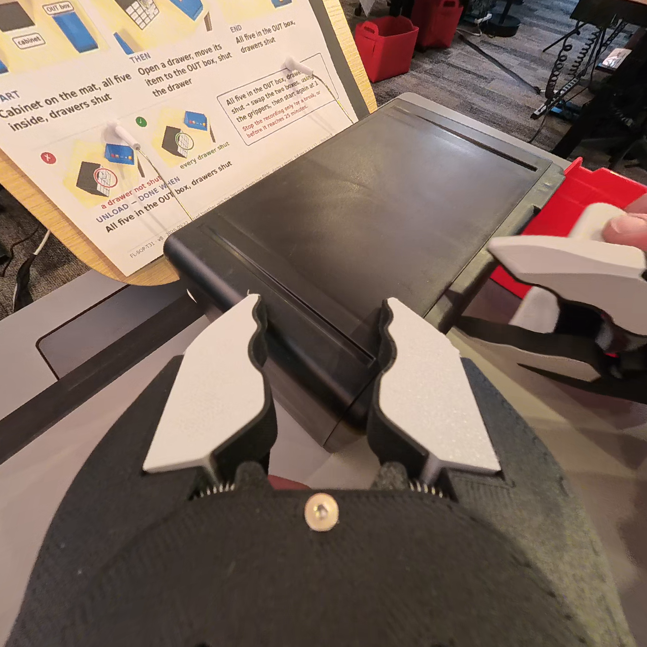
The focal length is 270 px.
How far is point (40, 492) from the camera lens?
27.8 centimetres

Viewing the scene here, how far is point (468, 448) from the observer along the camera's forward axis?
0.063 meters

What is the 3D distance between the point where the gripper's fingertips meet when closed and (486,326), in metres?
0.121

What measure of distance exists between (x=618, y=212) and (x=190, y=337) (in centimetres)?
40.6

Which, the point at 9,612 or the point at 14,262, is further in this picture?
the point at 14,262

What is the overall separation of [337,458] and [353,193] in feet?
0.877

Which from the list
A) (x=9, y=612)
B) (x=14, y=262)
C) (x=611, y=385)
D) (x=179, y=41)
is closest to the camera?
(x=611, y=385)

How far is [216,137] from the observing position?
224mm

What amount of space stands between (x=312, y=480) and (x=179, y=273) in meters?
0.248

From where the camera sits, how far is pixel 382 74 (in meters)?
2.195

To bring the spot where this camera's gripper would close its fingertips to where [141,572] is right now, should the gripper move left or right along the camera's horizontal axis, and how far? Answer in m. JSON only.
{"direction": "left", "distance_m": 0.029}

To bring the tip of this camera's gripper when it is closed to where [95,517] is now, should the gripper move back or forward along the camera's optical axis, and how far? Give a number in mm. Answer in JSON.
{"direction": "back", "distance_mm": 91}

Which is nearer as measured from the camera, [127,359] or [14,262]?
[127,359]

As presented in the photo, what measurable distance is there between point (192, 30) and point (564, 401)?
535 mm

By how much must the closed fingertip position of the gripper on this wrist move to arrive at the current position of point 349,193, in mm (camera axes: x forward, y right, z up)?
(45, 18, 79)

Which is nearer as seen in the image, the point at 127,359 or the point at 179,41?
the point at 179,41

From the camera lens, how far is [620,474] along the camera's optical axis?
306 mm

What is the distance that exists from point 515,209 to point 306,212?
0.468 ft

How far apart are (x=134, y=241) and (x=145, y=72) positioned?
0.120 metres

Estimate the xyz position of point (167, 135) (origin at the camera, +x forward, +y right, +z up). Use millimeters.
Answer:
(205, -118, 142)

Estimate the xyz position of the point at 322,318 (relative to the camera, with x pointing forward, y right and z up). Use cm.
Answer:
(14.0, 0.0, 0.2)

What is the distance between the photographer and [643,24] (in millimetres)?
1029

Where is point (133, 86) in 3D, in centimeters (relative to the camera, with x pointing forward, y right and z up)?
(19.1, -13.4, 16.7)

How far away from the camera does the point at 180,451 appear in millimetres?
63

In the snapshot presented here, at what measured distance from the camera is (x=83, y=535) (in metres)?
0.049

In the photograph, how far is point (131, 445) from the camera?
64 mm

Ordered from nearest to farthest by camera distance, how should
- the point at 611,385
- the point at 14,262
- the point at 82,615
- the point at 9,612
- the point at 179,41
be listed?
the point at 82,615
the point at 611,385
the point at 179,41
the point at 9,612
the point at 14,262
